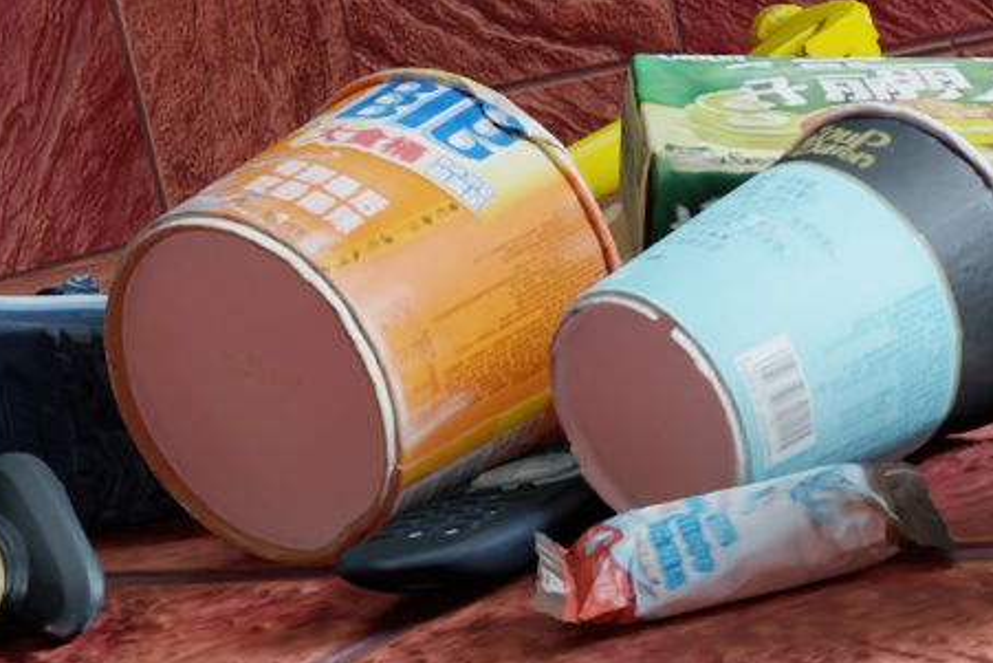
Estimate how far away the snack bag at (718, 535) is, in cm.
51.1
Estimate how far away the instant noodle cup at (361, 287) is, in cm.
66.7
